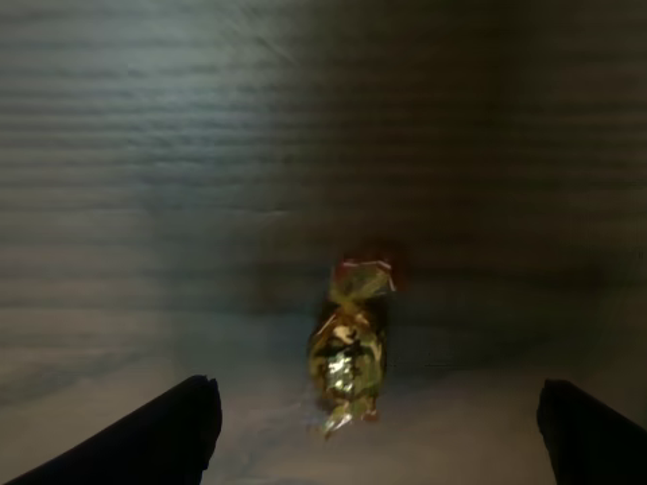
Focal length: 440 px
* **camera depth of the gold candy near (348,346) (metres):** 0.11
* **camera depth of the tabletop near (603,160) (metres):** 0.11
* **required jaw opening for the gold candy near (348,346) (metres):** 0.02
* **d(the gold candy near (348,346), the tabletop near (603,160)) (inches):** 3
